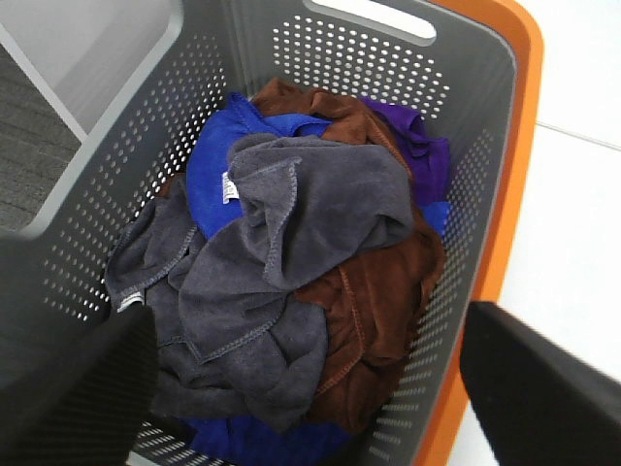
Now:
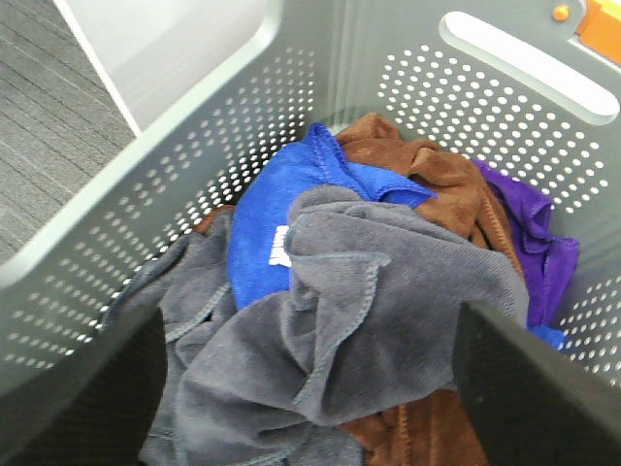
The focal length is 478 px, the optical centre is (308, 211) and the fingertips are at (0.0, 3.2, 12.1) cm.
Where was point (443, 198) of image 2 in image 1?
[340, 125]
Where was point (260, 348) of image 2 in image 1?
[232, 259]
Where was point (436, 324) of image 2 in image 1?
[348, 203]
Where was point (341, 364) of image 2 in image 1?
[291, 249]
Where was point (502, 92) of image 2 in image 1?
[360, 38]
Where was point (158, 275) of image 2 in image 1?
[138, 233]
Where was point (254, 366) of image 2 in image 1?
[230, 269]
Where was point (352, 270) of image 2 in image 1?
[279, 176]
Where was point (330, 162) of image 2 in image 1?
[250, 117]
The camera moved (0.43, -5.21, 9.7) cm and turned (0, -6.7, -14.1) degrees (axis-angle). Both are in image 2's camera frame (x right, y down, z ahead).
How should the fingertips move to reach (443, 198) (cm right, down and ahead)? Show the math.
In image 1: (340, 125)
Lens distortion: small
Without the rotation = (340, 125) rotated by (0, 6.7, 14.1) degrees = (417, 141)
Shift in y = 141 − 198 = -57 px
Pixels from centre = 141 − 211 = -70 px
Depth = (focal length × move down − pixels from centre × move ahead) / shift = (478 × (-5.21) − (-70) × 9.7) / (-57) = (-2490.38 − (-679)) / (-57) = -1811.38 / (-57) = 31.8 cm
Right of the camera = (x − centre x) × depth / focal length = (443 − 308) × 31.8 / 478 = 9.0 cm
Down from the camera = (y − centre y) × depth / focal length = (198 − 211) × 31.8 / 478 = -0.9 cm
Offset = (right, down, depth) − fingertips = (9.0, -0.9, 31.8) − (0.0, 3.2, 12.1) = (9.0, -4.1, 19.7) cm
If I closed now, would that point be between the fingertips? no
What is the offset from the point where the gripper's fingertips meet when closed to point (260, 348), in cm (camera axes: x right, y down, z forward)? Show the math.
In image 1: (232, 259)
Lens distortion: small
Without the rotation = (232, 259) rotated by (0, 6.7, 14.1) degrees = (279, 245)
Shift in y = 245 − 348 = -103 px
Pixels from centre = 245 − 211 = 34 px
Depth = (focal length × move down − pixels from centre × move ahead) / shift = (478 × (-5.21) − 34 × 9.7) / (-103) = (-2490.38 − 329.8) / (-103) = -2820.18 / (-103) = 27.4 cm
Right of the camera = (x − centre x) × depth / focal length = (260 − 308) × 27.4 / 478 = -2.8 cm
Down from the camera = (y − centre y) × depth / focal length = (348 − 211) × 27.4 / 478 = 7.9 cm
Offset = (right, down, depth) − fingertips = (-2.8, 7.9, 27.4) − (0.0, 3.2, 12.1) = (-2.8, 4.7, 15.3) cm
If I closed now, would that point be between the fingertips? no
